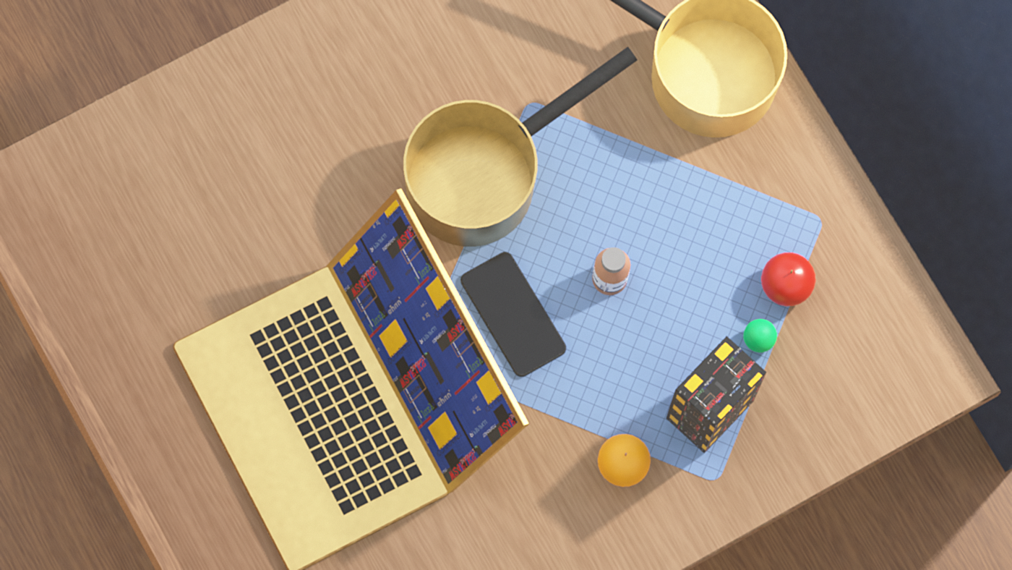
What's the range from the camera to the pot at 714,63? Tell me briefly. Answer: Maybe 13 ft.
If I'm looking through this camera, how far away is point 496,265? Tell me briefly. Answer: 13 ft.
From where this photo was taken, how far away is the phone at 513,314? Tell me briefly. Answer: Around 13 ft.
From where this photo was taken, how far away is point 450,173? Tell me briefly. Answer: About 13 ft from the camera.
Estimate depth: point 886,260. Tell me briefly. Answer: Looks like 13 ft.
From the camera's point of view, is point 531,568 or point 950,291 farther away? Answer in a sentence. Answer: I'd go with point 950,291.
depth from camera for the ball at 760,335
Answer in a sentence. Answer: It's 13 ft away.
